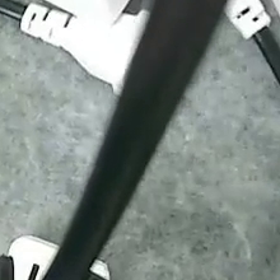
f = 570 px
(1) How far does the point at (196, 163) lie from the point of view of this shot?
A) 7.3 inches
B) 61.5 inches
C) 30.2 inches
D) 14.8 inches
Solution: A
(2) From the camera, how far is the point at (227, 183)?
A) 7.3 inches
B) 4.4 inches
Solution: A
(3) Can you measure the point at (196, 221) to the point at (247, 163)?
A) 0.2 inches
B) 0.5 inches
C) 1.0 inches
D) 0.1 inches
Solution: C
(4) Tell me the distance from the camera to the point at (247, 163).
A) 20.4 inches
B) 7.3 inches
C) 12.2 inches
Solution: B
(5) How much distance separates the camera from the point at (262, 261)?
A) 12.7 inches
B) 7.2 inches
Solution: B
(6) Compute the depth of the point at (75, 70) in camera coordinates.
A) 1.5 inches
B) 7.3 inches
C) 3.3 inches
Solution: B
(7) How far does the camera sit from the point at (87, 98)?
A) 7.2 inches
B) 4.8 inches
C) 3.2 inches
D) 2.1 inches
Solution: A
